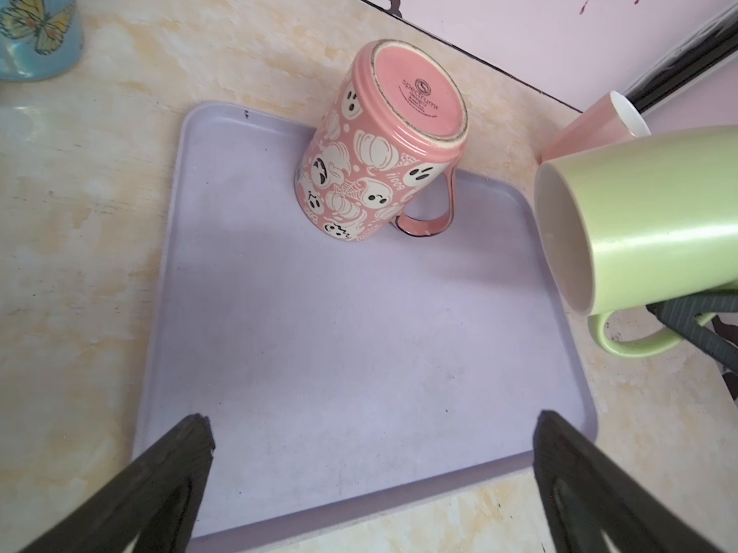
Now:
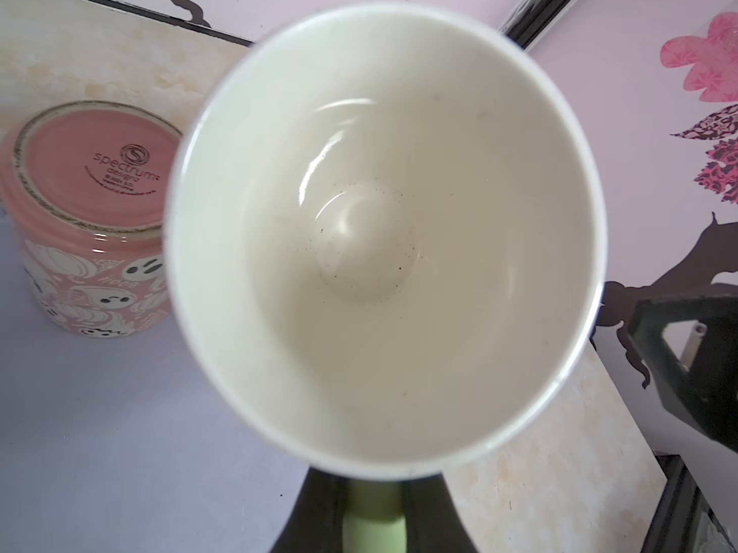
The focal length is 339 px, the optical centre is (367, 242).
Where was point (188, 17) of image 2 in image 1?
[388, 6]
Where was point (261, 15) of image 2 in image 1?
[445, 11]
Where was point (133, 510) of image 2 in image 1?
[348, 372]
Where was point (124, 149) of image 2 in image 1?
[417, 81]
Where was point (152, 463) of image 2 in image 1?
[361, 343]
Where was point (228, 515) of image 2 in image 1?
[408, 408]
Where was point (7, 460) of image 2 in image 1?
[279, 301]
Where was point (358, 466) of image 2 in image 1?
moved
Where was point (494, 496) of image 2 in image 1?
hidden
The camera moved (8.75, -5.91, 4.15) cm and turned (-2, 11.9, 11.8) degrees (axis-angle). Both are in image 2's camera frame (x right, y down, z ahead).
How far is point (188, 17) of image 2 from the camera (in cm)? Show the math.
Same point in image 1: (388, 6)
Lens distortion: small, but non-square pixels can throw off triangulation
Estimated depth ≈ 42.4 cm
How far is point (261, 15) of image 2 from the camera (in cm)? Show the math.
Same point in image 1: (445, 11)
Lens distortion: small, but non-square pixels can throw off triangulation
Estimated depth ≈ 46.4 cm
